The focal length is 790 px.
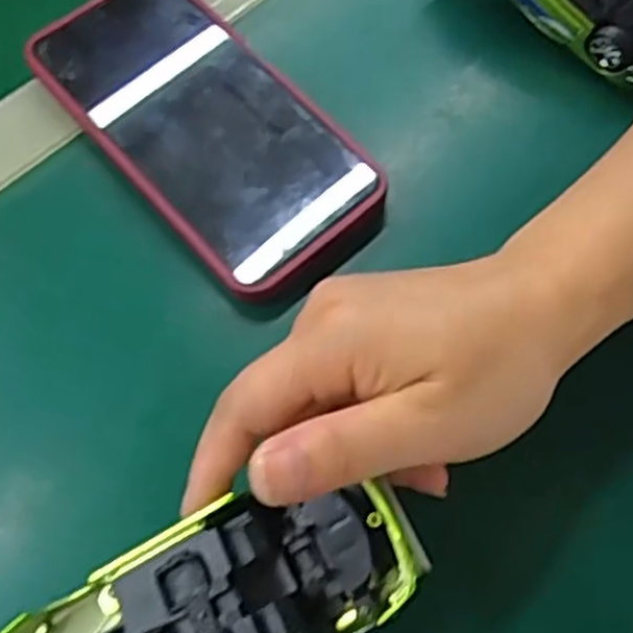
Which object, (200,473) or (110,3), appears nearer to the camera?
(200,473)

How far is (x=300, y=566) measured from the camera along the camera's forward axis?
256 millimetres

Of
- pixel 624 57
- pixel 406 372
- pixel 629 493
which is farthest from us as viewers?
pixel 624 57

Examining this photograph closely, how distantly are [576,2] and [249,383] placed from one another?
22.4 centimetres

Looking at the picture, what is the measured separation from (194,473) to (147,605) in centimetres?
4.0

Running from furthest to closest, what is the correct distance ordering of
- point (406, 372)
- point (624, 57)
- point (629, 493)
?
point (624, 57), point (629, 493), point (406, 372)

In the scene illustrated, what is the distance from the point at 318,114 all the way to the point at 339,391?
0.464 ft

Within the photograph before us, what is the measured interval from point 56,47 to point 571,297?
9.66 inches

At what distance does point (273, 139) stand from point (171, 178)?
45 millimetres

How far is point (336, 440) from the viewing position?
22.6 cm

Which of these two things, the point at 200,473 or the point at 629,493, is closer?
the point at 200,473

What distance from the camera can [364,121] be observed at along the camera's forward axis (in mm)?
371

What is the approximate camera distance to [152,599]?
25.5 centimetres

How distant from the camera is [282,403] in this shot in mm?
242

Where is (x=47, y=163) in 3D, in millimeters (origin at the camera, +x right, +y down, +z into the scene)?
(-115, -66, 339)

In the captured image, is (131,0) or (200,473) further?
(131,0)

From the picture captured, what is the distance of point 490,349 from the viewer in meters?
0.238

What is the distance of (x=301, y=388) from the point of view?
240mm

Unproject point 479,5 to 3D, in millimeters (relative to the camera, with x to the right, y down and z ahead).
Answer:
(81, -155, 373)

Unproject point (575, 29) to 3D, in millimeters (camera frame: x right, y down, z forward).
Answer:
(116, -129, 336)

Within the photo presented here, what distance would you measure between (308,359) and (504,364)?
59 mm

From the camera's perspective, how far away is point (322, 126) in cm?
33.0

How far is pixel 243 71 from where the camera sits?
1.119 ft
